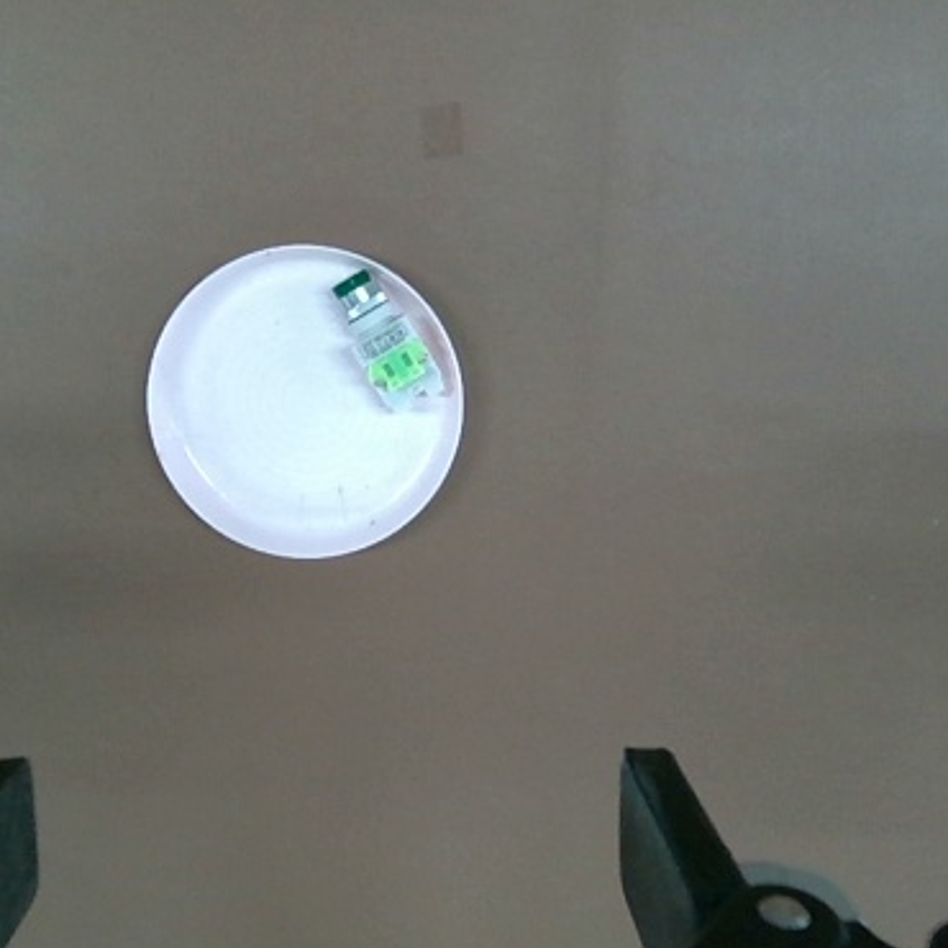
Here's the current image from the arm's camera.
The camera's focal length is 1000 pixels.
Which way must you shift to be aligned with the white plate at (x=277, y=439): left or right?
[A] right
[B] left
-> B
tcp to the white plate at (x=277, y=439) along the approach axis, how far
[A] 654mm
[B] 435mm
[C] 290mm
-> B
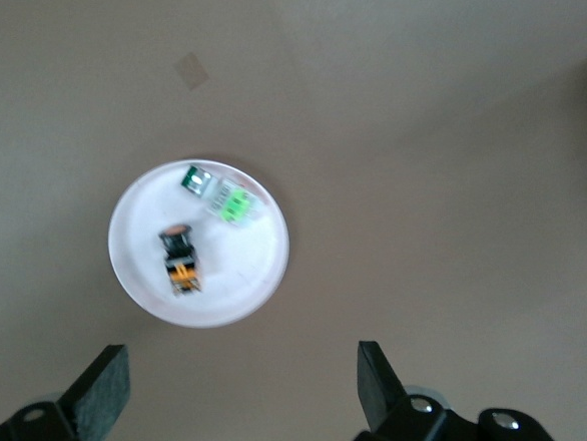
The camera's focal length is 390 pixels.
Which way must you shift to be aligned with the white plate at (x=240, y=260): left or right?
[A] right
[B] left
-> B
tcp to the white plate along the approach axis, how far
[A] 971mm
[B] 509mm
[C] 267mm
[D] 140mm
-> C
